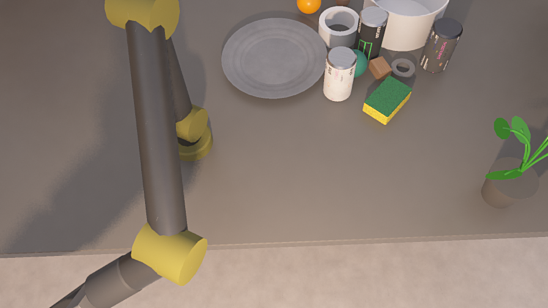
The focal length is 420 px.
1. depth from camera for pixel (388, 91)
96.8 centimeters
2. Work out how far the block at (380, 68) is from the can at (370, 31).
9.4 centimeters
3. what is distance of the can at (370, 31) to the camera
97.2 centimeters
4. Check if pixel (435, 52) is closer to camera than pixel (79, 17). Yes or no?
Yes
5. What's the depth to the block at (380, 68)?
101.6 centimeters
